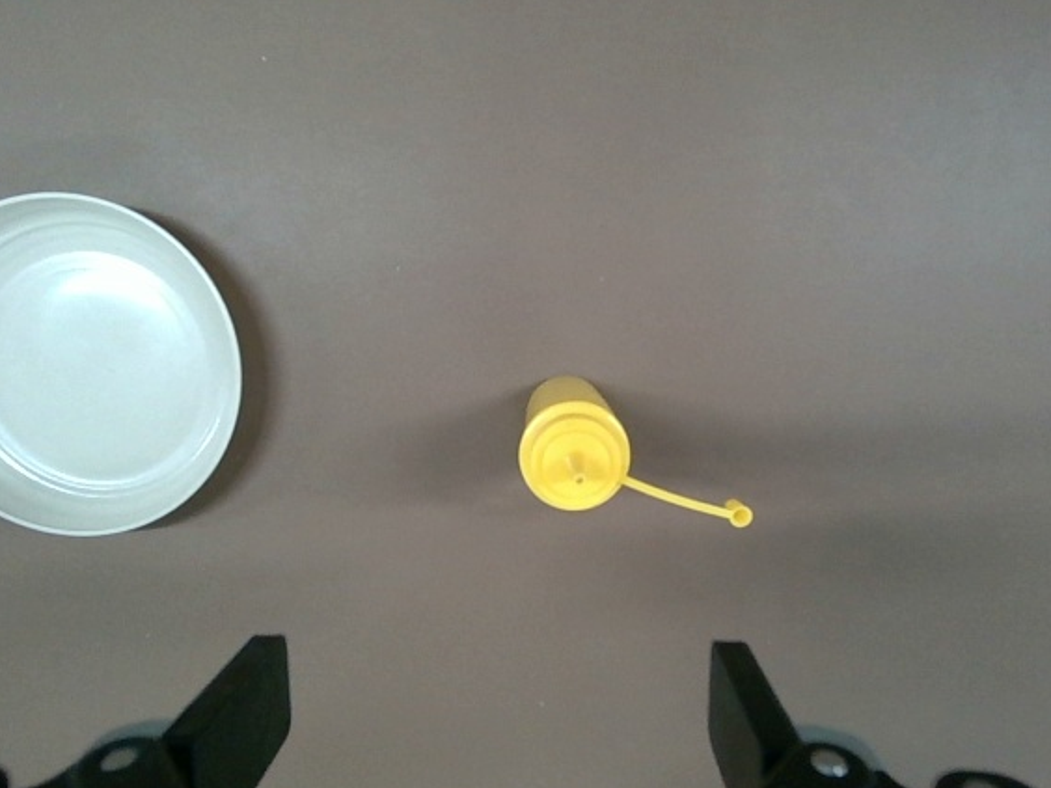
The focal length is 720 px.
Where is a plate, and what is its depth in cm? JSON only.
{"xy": [97, 364], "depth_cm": 43.2}
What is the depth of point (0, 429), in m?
0.434
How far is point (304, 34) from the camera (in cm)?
41.4
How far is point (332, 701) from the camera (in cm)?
46.9
